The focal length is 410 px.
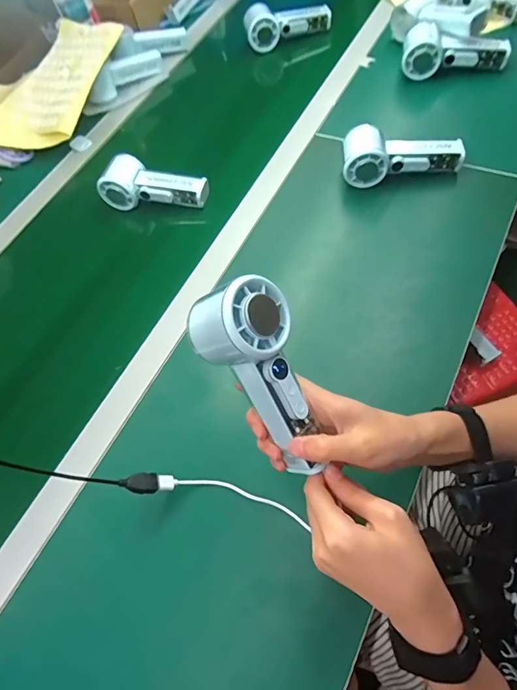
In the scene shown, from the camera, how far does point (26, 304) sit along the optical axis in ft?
2.500

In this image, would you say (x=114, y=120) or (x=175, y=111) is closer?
(x=114, y=120)

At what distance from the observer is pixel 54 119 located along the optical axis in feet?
2.277

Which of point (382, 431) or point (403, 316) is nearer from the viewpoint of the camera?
point (382, 431)

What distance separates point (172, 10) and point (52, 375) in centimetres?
81.0

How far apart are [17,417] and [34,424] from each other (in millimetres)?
31

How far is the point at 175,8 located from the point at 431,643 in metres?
1.144

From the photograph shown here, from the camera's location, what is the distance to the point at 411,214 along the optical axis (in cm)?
54.8

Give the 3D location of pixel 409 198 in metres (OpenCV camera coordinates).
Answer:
(0.203, -0.196, 0.555)

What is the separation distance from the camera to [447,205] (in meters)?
0.548

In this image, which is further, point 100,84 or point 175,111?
point 175,111

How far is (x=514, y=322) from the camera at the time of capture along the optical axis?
75.8 cm

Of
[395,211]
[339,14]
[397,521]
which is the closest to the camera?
[397,521]

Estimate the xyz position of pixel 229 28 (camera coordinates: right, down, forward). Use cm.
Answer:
(-7.1, -77.1, 100.8)

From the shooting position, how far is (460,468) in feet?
1.120

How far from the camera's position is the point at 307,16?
76.8cm

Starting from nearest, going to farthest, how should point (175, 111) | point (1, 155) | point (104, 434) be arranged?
1. point (104, 434)
2. point (1, 155)
3. point (175, 111)

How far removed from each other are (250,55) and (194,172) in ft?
1.039

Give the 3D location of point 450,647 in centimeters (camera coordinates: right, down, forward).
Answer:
(12.5, 19.7, 26.9)

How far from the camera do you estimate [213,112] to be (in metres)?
0.955

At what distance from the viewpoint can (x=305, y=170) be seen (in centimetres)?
62.7

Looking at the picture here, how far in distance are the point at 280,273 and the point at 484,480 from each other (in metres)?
0.325

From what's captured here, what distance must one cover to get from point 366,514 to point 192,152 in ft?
3.278
